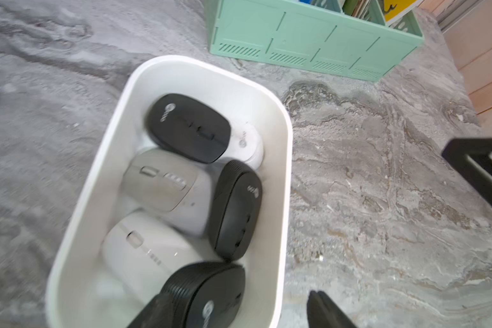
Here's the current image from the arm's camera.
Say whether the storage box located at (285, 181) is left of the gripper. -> no
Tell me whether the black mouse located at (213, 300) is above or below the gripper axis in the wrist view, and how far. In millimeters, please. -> down 68mm
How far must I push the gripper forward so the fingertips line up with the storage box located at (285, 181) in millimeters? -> 122mm
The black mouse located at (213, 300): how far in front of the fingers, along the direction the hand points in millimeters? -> 47mm
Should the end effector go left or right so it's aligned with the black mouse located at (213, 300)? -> left
